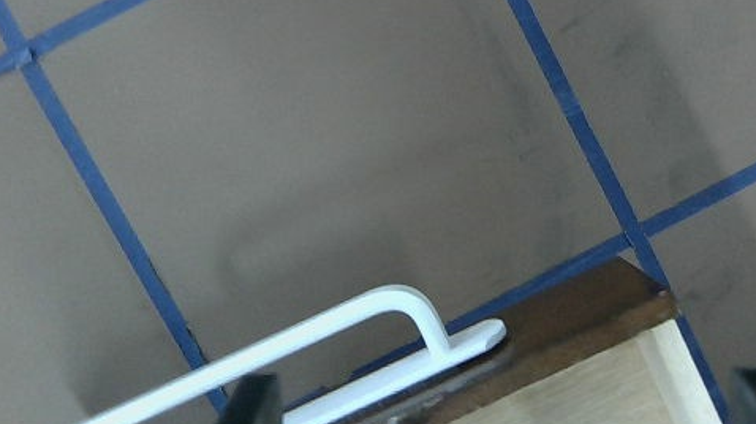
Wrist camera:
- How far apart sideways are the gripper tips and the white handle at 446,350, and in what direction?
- 0.01 meters left
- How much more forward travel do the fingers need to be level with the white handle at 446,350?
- roughly 0.10 meters
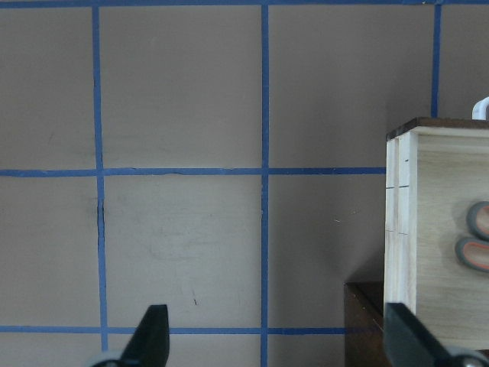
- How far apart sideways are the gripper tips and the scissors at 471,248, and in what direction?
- 0.24 meters right
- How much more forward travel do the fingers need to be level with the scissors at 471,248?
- roughly 0.23 meters
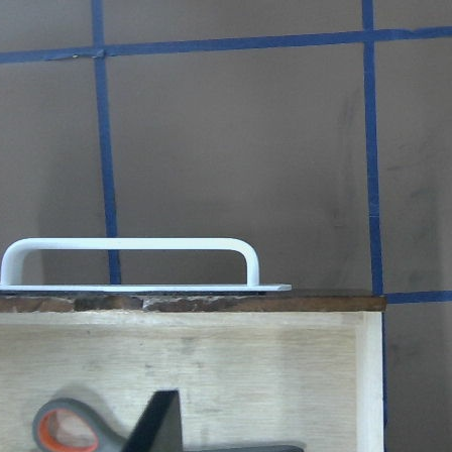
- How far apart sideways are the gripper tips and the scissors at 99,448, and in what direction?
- 0.14 meters left
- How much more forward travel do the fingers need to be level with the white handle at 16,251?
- roughly 0.15 meters
